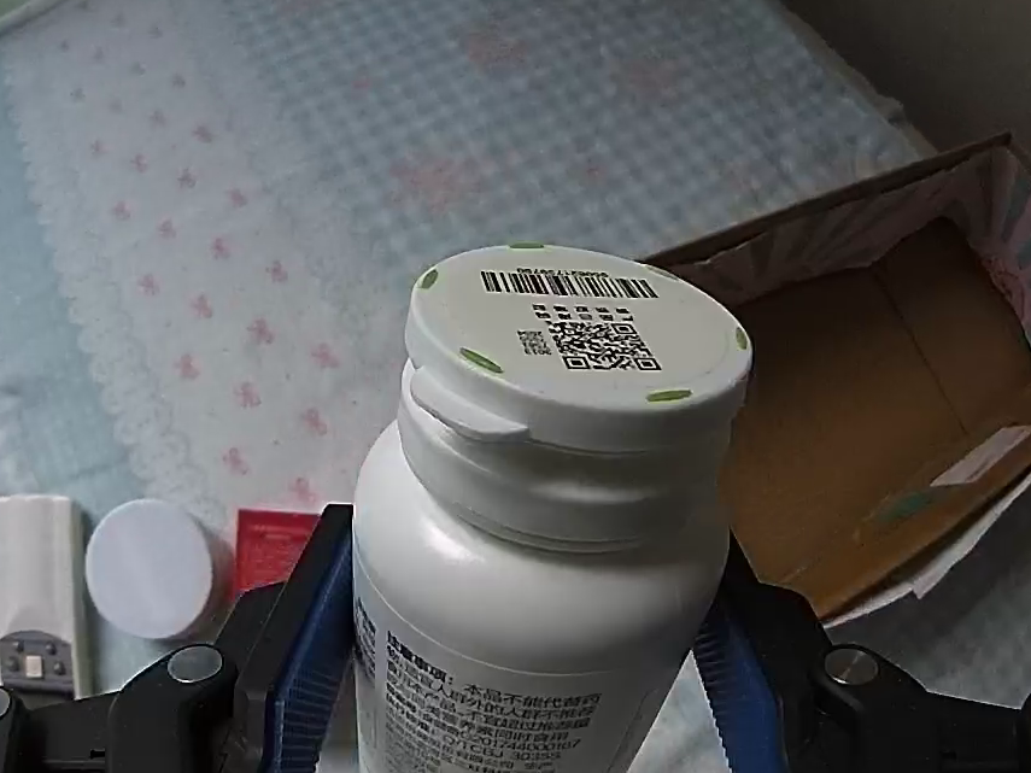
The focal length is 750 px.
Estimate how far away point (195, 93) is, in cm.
46.1
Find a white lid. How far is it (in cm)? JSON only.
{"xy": [146, 564], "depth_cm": 31.2}
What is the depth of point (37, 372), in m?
0.376
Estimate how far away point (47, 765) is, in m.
0.061
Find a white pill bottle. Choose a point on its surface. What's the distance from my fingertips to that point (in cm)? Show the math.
Where the fingertips would meet: at (526, 535), depth ≈ 13.1 cm
White pill bottle: at (540, 526), depth ≈ 7.6 cm
Ahead = object depth − fingertip depth = 7.6 − 13.1 = -5.5 cm
Right of the fingertips ≈ 0.2 cm
Down from the fingertips ≈ -1.5 cm
Distance = √(ahead² + right² + down²) = √((-5.5)² + 0.2² + (-1.5)²) = 5.7 cm
